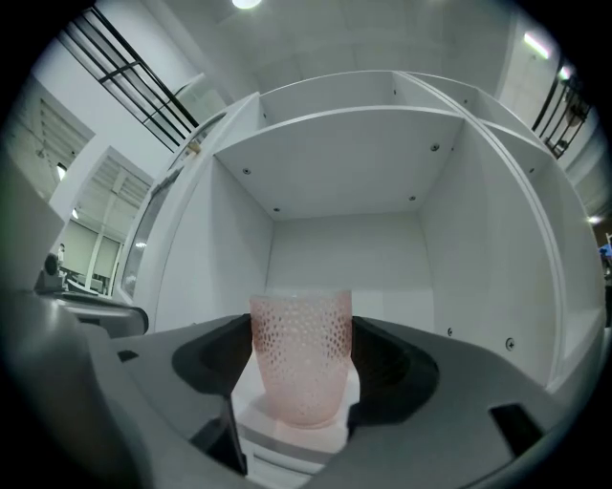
**Question:** Looking at this photo, what's the depth of the pink cup?
**Answer:** It's about 7.2 cm away.

**Question:** What depth does the camera see the surface at column 247, row 168 at?
**Answer:** About 23.3 cm.

